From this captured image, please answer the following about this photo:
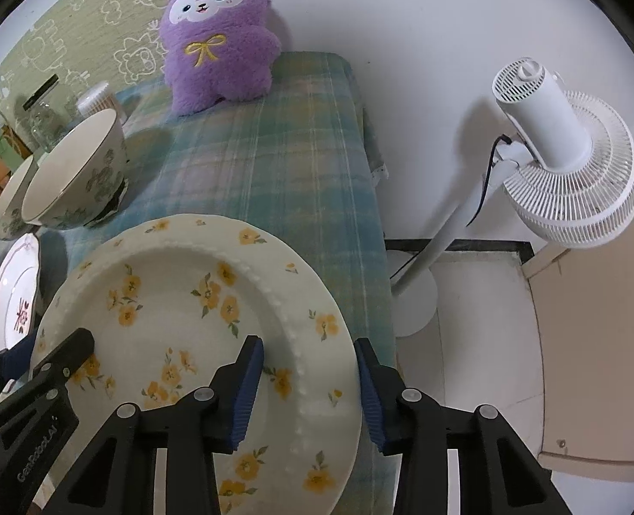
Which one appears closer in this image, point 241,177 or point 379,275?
point 379,275

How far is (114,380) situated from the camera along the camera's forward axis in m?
0.11

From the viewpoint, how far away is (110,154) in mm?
145

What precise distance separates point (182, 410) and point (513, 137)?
1.478ft

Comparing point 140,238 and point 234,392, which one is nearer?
point 234,392

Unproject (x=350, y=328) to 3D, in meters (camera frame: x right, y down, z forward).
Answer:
(0.019, 0.039, 0.142)

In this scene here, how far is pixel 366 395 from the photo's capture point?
86 mm

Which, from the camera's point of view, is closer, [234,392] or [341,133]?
[234,392]

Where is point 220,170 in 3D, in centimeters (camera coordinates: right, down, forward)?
(-7.8, -7.3, 19.9)

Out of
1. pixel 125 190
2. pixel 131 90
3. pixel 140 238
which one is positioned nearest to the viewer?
pixel 140 238

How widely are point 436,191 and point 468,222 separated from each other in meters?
0.20

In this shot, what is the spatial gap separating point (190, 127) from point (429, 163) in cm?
49.6

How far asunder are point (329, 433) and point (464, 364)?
0.92 m

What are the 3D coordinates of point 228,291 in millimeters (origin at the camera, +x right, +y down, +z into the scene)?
(-46, 18, 132)

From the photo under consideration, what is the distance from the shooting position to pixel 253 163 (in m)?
0.20

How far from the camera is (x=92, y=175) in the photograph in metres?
0.13

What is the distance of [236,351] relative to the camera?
0.404 ft

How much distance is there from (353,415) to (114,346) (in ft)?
0.48

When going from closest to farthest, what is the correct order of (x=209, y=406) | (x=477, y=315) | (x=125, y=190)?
1. (x=209, y=406)
2. (x=125, y=190)
3. (x=477, y=315)

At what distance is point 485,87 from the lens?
33.6cm

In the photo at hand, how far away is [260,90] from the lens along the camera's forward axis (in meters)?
0.24

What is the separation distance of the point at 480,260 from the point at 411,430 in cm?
108.7

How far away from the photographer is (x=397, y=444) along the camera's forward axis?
2.37 inches
